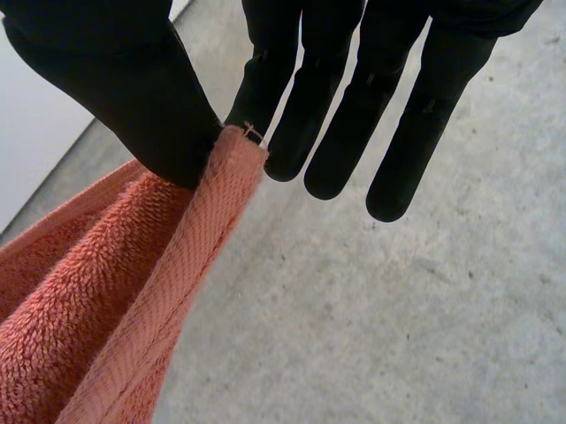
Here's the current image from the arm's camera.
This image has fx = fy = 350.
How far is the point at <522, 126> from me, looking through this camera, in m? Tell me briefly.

0.639 metres, roughly.

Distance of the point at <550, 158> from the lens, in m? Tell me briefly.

I'd estimate 0.613 metres.

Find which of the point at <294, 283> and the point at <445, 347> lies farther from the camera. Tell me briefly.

The point at <294, 283> sits farther back.

